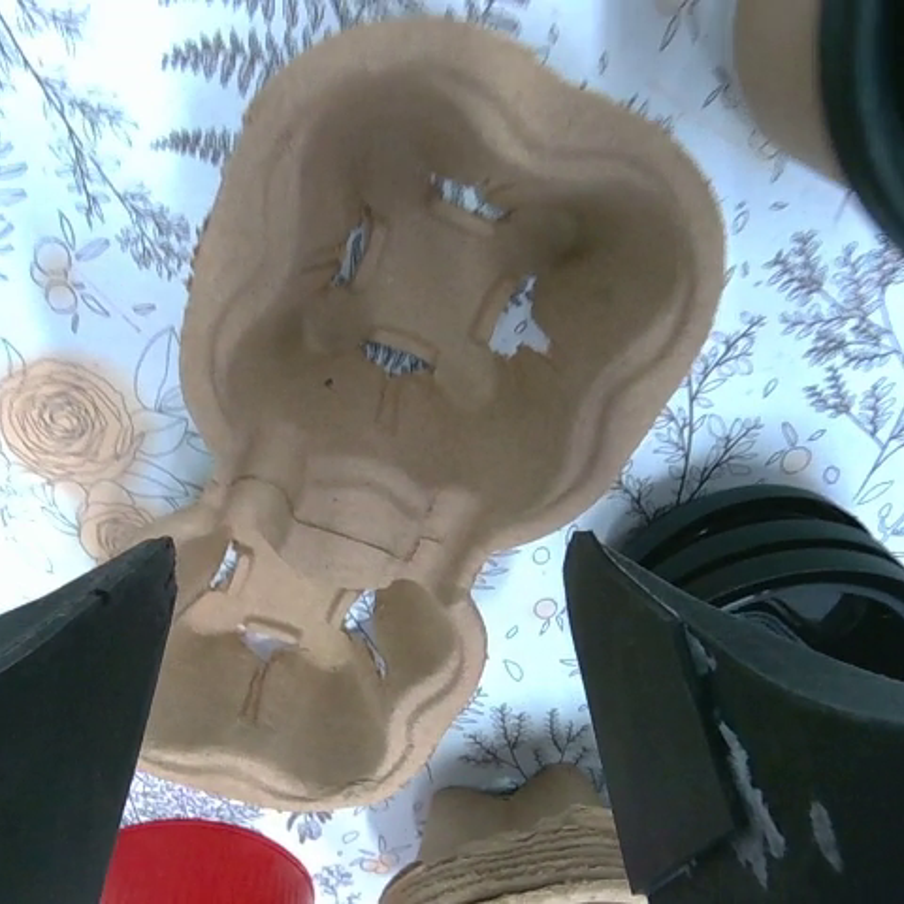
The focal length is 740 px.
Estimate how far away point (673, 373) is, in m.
0.159
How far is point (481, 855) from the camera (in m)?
0.241
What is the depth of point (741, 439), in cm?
21.8
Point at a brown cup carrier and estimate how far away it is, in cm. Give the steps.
Location: (362, 479)
Edge pixels: (183, 352), (594, 500)
Size in pixels = sqrt((594 - 183)^2 + (500 - 352)^2) = 437 px
Real size: about 9.9 cm
Distance from the camera = focal length * real size / size in pixels = 740 * 9.9 / 437 = 16.8 cm
